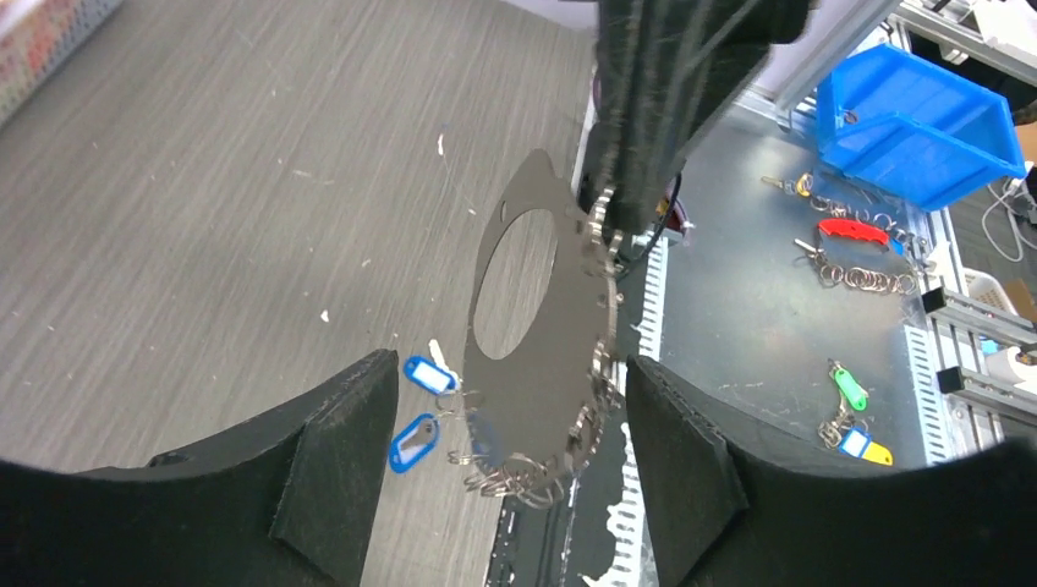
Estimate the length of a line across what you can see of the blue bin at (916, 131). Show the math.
Actual span ≈ 18.4 cm
Edges: (894, 194), (947, 71)
Span in the image = √((947 − 894)² + (194 − 71)²) = 134 px
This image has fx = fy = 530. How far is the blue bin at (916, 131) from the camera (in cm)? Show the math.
Depth = focal length × actual span / span in the image = 530 × 18.4 / 134 = 72.8 cm
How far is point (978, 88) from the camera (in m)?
0.75
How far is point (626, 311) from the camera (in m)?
0.55
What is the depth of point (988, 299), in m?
1.47
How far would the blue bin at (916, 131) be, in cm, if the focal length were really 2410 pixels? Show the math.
Depth = focal length × actual span / span in the image = 2410 × 18.4 / 134 = 330.9 cm
